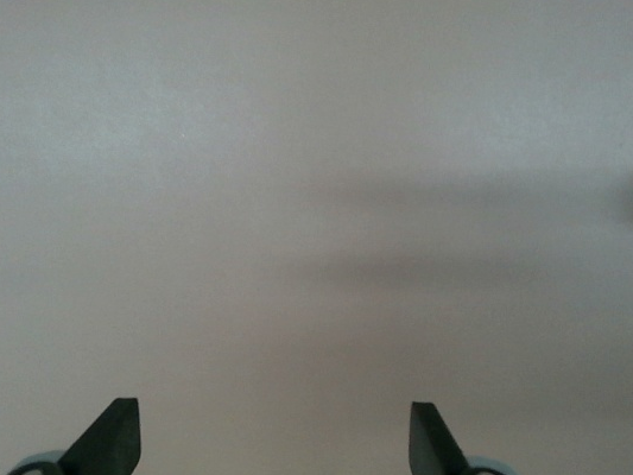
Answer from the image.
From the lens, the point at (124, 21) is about 531 millimeters away.
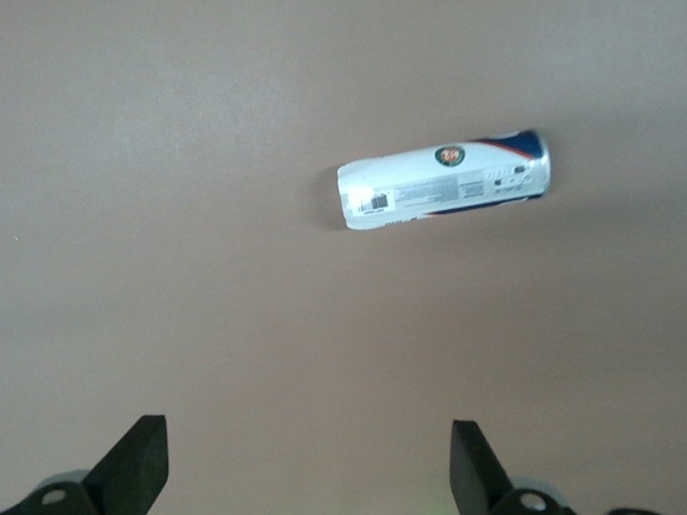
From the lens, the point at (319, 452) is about 660 millimeters away.
